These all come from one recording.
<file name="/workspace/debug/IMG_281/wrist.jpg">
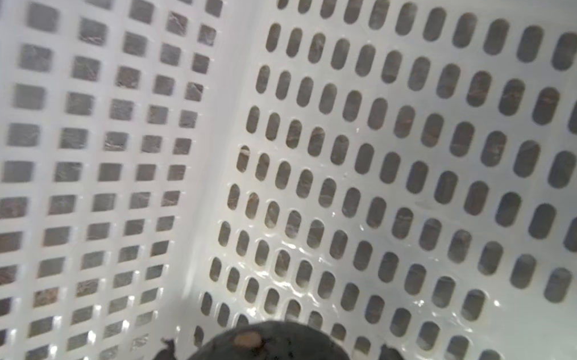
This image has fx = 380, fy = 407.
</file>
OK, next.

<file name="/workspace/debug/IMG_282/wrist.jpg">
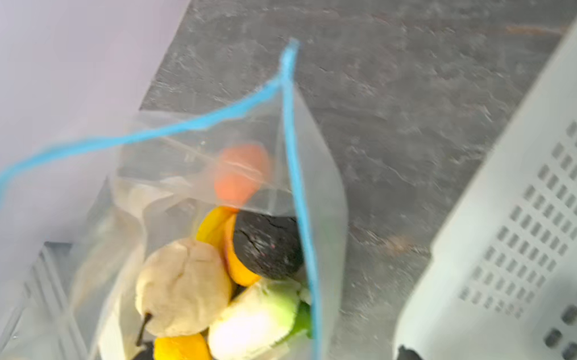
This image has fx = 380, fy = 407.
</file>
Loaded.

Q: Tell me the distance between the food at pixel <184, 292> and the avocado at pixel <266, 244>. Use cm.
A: 7.1 cm
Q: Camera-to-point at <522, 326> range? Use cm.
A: 23.9 cm
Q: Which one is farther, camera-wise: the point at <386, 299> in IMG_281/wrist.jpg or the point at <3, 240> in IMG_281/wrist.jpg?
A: the point at <386, 299> in IMG_281/wrist.jpg
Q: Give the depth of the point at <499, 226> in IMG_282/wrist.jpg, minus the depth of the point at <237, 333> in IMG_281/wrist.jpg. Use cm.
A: 8.3 cm
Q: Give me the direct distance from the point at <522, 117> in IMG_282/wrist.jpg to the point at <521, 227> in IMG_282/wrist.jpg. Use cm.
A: 5.0 cm
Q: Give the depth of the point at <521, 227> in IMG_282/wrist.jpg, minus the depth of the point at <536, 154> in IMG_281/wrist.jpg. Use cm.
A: 6.5 cm
